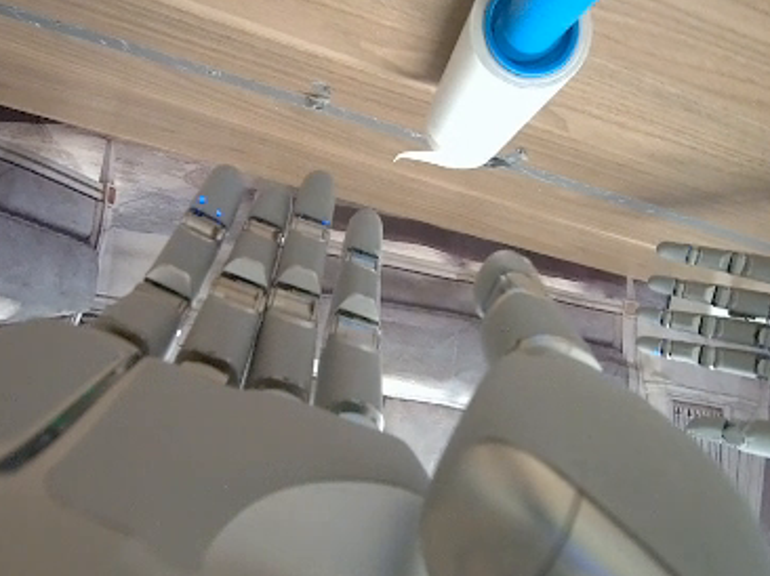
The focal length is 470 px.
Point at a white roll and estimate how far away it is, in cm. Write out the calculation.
Position in the image: (491, 99)
Edge pixels: (451, 58), (543, 104)
Size in pixels = √((543 − 451)² + (104 − 58)²) = 103 px
True size ≈ 4.5 cm
Distance = focal length × true size ÷ size in pixels = 470 × 4.5 ÷ 103 = 20.5 cm
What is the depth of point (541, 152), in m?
0.37
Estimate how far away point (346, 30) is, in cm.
26.6
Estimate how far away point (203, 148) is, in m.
0.54
